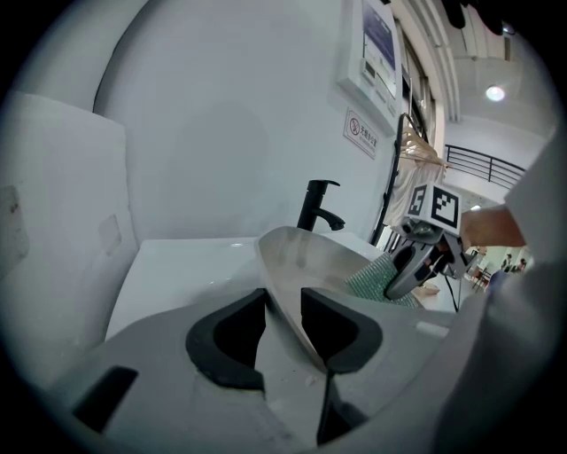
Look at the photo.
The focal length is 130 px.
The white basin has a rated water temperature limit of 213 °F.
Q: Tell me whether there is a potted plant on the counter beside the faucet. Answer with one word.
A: No
Q: From this vantage point, how far off is the scrubber seen at (368,282) in centimetres? Don't use digits.
A: nineteen centimetres
Q: need distance the scrubber seen at (368,282) to pixel (161,258)
Answer in centimetres. Don't use digits.
A: thirty-six centimetres
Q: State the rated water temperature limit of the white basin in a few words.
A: 213 °F
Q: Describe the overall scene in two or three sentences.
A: A white basin with a black faucet sits on a white counter against a plain, pale wall. On the right, a gripper with black-and-white square markers holds a green textured cloth or pad at the basin, while the dark jaws of another gripper are in the foreground. A sign and a wall-mounted panel are on the wall, and a brightly lit room with a dark railing is in the background.
Q: What's the camera depth reading for pixel (249,218) in centimetres? Don't use digits.
A: thirty-five centimetres
